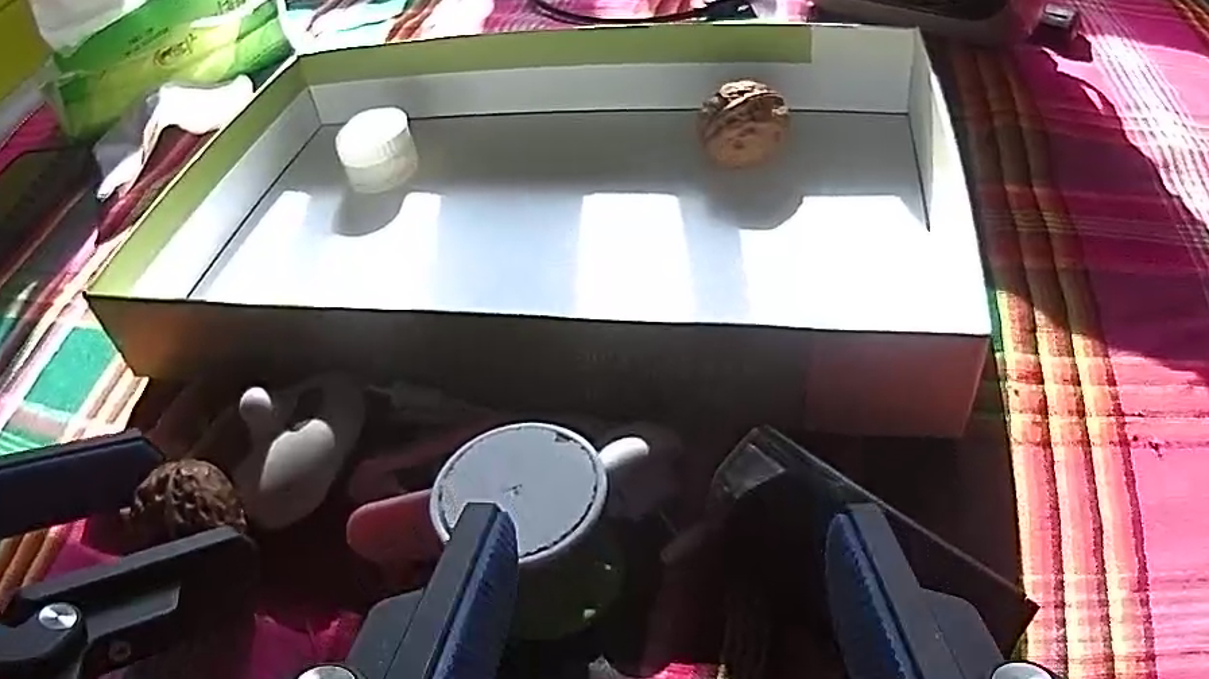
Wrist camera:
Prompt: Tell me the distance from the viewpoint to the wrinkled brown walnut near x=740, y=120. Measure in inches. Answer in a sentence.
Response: The camera is separated from the wrinkled brown walnut near x=740, y=120 by 10.0 in.

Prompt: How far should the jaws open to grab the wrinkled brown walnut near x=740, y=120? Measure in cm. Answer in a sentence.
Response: To fit around the wrinkled brown walnut near x=740, y=120, the fingers should spread 2.8 cm.

